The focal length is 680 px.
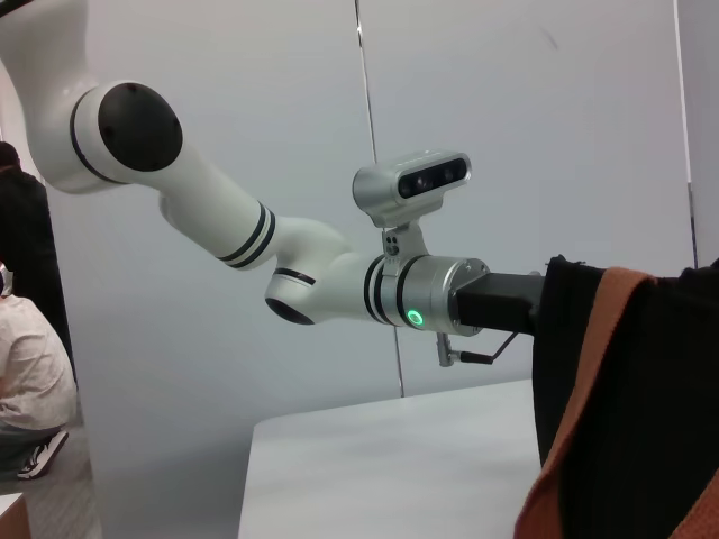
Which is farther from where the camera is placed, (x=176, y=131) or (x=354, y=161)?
(x=354, y=161)

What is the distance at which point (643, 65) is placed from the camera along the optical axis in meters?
0.893

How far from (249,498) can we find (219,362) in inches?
10.35

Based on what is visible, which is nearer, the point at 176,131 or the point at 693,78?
the point at 176,131

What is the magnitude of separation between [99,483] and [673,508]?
2.341 ft

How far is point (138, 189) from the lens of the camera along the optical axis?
31.99 inches

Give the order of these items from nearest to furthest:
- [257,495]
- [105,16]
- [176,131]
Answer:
1. [176,131]
2. [257,495]
3. [105,16]

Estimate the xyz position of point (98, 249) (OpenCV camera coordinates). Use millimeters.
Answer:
(-318, -25, 811)

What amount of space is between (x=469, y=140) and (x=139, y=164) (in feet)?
1.635

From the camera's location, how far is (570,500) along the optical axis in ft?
1.175

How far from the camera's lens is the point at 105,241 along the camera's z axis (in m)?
0.812

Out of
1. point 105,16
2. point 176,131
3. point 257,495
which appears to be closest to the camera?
point 176,131

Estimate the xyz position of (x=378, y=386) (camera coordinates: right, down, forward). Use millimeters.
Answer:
(14, 149, 874)

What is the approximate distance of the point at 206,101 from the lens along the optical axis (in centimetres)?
82.2

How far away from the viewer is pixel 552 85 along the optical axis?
2.882ft

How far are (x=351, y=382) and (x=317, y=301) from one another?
0.294 meters

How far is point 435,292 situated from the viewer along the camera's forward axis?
50.4 centimetres

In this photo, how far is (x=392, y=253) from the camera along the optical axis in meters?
0.542

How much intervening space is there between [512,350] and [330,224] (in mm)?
292

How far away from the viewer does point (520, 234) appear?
890 millimetres

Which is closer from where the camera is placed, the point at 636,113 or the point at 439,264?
the point at 439,264

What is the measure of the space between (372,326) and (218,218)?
1.210 feet

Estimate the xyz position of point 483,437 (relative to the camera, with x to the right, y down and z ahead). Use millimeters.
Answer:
(118, 169, 693)
